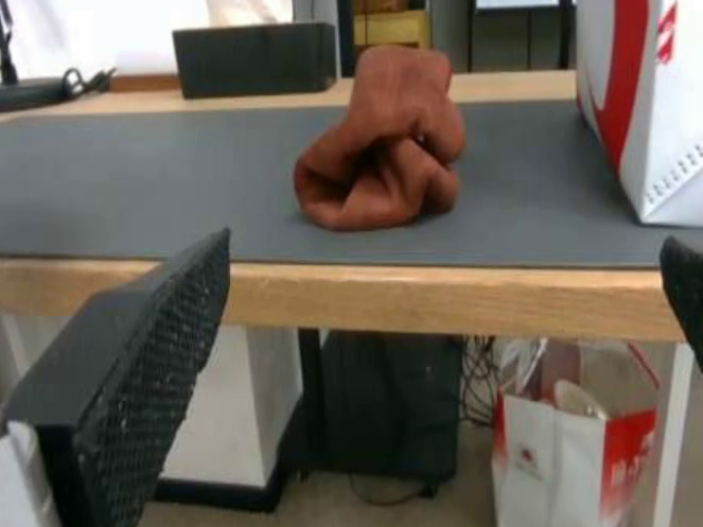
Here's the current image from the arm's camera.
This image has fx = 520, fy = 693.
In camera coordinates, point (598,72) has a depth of 13.4 in.
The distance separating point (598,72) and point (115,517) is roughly 14.0 in.
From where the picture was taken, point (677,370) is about 32.7 in away.
